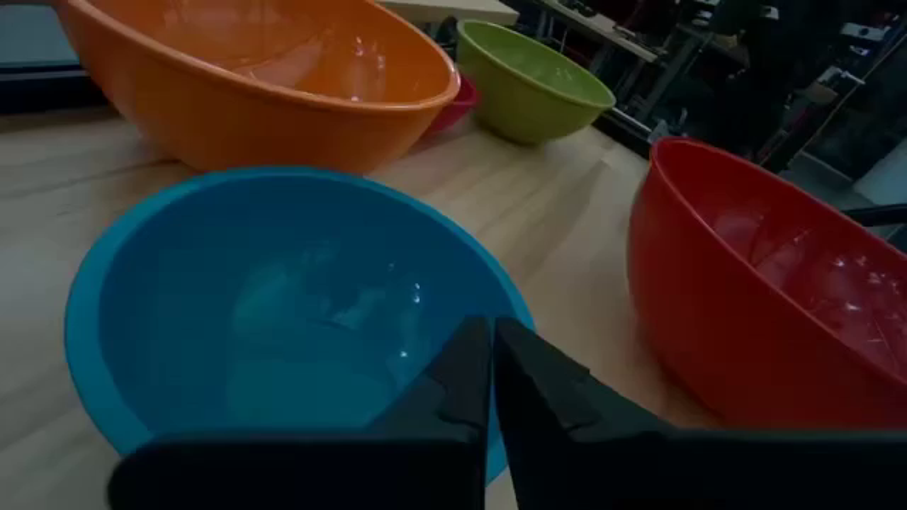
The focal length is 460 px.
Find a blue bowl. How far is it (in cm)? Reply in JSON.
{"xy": [281, 284], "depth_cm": 21.0}
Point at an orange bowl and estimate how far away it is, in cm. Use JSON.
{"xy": [337, 68], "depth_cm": 34.9}
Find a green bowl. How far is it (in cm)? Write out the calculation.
Position in the image: (546, 98)
Opposite edges: (458, 58), (589, 123)
Apparent size = √((589 − 458)² + (123 − 58)²) = 146 px
Actual size ≈ 15.0 cm
Distance from the camera = focal length × actual size / apparent size = 460 × 15.0 / 146 = 47.3 cm
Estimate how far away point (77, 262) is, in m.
0.197
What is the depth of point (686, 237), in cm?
25.6
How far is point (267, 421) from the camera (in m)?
0.179
